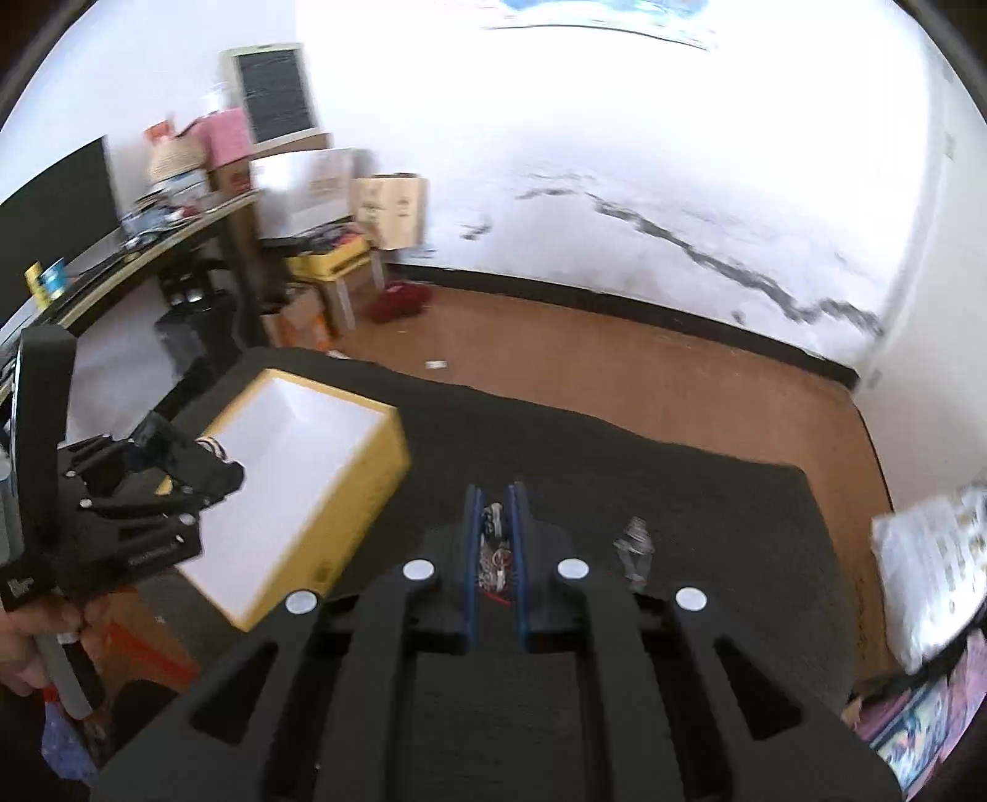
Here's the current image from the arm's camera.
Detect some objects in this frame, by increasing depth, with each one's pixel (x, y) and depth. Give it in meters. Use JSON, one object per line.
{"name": "cardboard box", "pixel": [321, 463], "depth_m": 0.501}
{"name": "cardboard box", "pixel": [233, 178], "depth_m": 1.003}
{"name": "cardboard box", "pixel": [301, 322], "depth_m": 1.269}
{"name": "cardboard box", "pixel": [321, 140], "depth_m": 1.380}
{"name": "cardboard box", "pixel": [389, 209], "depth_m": 1.430}
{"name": "cardboard box", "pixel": [355, 287], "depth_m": 1.479}
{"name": "red cloth", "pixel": [399, 299], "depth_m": 1.580}

